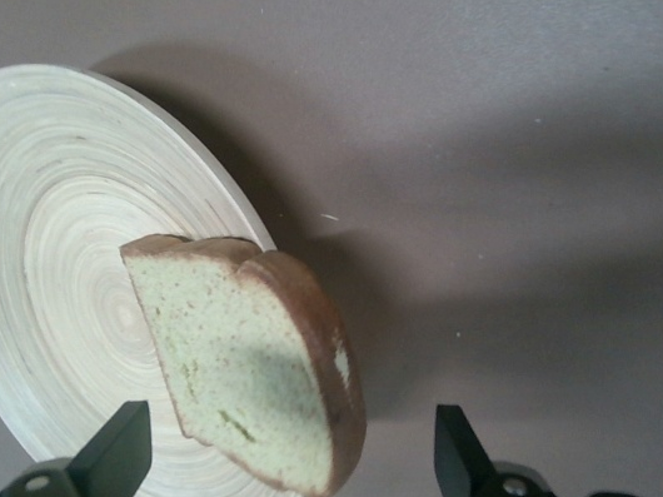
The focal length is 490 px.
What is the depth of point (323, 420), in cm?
17.9
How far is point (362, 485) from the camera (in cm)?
27.0
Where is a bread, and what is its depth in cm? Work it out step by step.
Location: (258, 364)
Edge pixels: (214, 239), (302, 495)
Apparent size = sqrt((302 - 214)**2 + (495 - 239)**2) = 271 px
Physical size ~ 11.3 cm
Depth = focal length * physical size / apparent size = 490 * 11.3 / 271 = 20.4 cm
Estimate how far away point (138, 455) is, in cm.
14.0
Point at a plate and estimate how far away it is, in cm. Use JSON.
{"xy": [58, 167], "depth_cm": 27.8}
